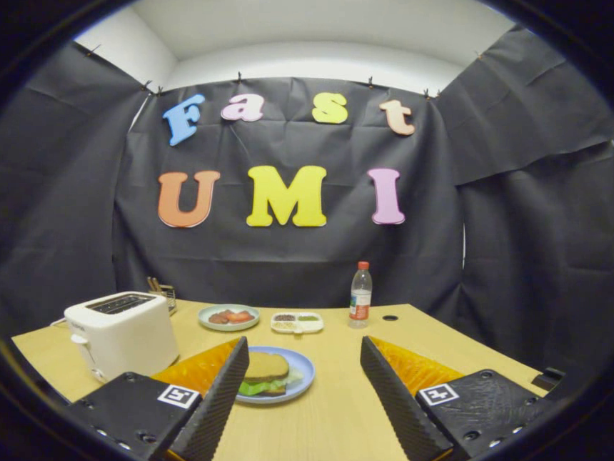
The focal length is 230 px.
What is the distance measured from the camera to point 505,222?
0.730 metres

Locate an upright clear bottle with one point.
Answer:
[360,295]

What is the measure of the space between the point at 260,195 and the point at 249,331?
685 millimetres

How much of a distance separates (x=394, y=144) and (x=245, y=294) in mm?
1134

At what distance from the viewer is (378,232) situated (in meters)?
1.048

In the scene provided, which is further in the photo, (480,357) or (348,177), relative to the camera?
(348,177)

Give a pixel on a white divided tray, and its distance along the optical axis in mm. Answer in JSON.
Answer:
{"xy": [297, 323], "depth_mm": 647}

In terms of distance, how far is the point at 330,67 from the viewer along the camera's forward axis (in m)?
1.099

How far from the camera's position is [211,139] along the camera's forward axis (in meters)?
1.040

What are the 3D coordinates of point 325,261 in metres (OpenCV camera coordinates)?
(0.081, 0.157, 1.016)

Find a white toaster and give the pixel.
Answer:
[123, 331]

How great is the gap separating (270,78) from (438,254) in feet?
4.866

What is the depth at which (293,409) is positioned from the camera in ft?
0.802

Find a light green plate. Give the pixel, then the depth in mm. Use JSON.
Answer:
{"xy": [228, 317], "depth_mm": 645}

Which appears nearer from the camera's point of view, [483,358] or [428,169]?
[483,358]

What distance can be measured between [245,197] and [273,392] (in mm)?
915

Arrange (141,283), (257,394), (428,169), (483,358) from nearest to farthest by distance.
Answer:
(257,394), (483,358), (141,283), (428,169)

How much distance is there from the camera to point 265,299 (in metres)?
0.967

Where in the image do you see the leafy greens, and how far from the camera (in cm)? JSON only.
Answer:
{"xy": [253, 387], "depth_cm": 28.7}

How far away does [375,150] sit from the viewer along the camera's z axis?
1.076 metres

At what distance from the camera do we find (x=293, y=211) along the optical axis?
41.07 inches

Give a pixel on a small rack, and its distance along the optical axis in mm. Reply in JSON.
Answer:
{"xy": [164, 291], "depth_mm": 623}

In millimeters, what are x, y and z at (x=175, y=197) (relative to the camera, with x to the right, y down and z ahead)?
(-643, -189, 981)
